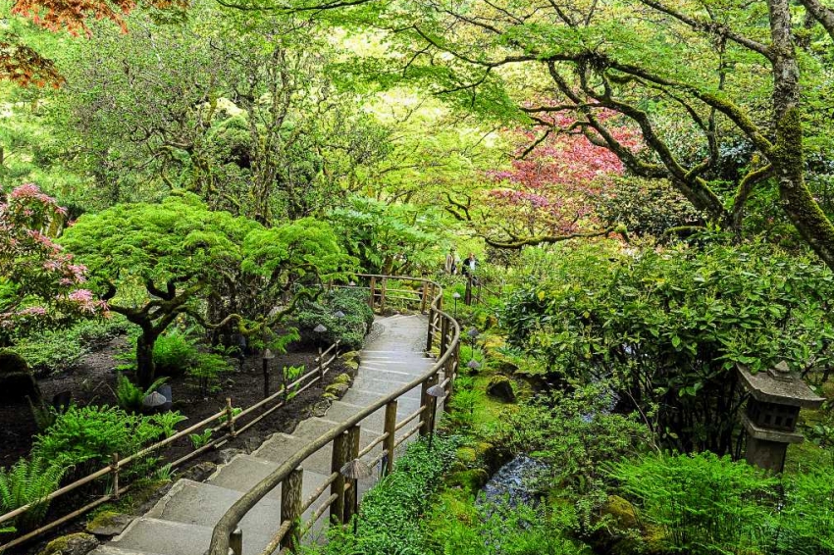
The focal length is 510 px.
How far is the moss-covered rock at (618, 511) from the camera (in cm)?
443.8
